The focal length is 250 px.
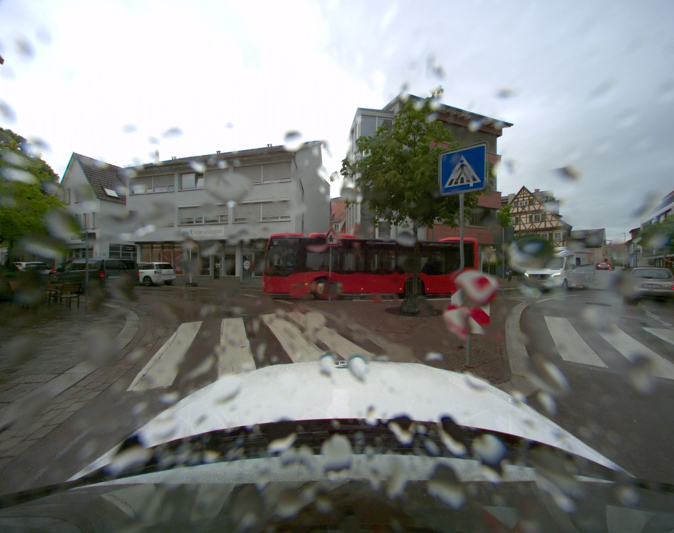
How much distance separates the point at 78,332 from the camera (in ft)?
18.4

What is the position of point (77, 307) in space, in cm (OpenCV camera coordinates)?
(-942, 149, 900)

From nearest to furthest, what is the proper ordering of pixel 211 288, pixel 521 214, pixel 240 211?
1. pixel 211 288
2. pixel 240 211
3. pixel 521 214

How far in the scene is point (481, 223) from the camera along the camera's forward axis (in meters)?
19.9

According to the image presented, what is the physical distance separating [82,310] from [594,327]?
15043 mm

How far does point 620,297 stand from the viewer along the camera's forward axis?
12.2 m

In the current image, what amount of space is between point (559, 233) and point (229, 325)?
147 ft

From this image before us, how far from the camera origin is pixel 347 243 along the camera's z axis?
977 cm

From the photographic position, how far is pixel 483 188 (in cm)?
429

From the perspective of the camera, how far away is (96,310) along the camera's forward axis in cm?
841

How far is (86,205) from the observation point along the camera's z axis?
23.4 m

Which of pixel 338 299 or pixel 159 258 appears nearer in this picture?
pixel 338 299

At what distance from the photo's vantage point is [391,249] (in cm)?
1211

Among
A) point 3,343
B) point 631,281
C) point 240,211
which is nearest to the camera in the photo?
point 3,343

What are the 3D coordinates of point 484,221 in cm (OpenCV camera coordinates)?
(1225, -367, 2161)

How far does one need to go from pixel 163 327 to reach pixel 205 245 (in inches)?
666

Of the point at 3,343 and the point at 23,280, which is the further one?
the point at 23,280

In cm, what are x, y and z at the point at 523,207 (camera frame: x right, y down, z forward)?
(2775, -874, 3851)

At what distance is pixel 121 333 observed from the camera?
5.67 m

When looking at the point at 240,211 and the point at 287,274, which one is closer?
the point at 287,274

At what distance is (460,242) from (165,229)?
21.4m

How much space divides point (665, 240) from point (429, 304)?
122 ft

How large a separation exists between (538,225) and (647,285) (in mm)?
30937
